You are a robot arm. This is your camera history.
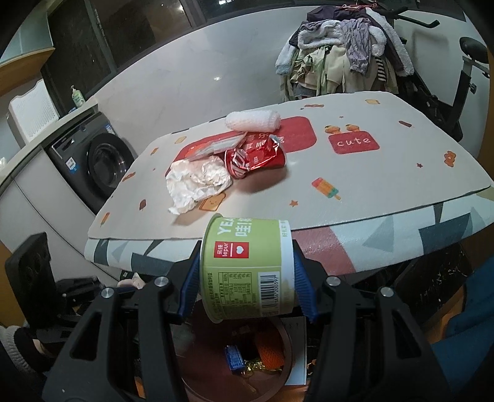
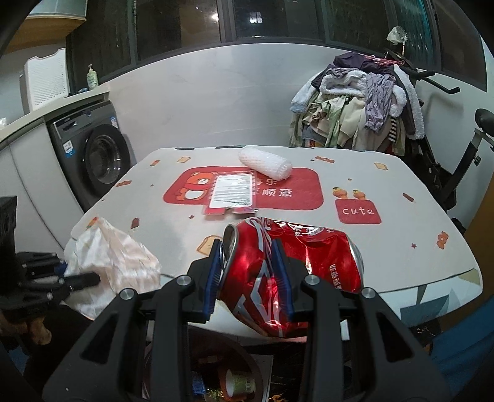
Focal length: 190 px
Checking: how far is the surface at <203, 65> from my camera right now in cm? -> 97.4
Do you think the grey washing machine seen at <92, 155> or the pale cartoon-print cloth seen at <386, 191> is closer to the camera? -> pale cartoon-print cloth
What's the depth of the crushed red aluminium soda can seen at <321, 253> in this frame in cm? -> 11.8
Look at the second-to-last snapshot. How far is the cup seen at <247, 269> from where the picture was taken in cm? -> 10.0
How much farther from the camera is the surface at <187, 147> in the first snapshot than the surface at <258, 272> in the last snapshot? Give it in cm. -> 45.9
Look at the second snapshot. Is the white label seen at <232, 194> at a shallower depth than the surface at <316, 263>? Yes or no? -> No
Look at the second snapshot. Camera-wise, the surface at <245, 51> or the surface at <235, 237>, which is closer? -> surface at <235, 237>
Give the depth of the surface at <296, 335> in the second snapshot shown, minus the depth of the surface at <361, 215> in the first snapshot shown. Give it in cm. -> -13.3
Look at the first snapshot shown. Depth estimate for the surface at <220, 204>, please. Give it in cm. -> 31.2
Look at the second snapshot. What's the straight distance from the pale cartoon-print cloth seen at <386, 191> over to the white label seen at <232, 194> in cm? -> 37.3
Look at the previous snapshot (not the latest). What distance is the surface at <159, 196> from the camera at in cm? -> 39.9
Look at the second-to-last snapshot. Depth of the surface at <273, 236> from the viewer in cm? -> 10.9
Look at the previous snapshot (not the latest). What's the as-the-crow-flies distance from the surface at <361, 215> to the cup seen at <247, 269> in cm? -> 18.2
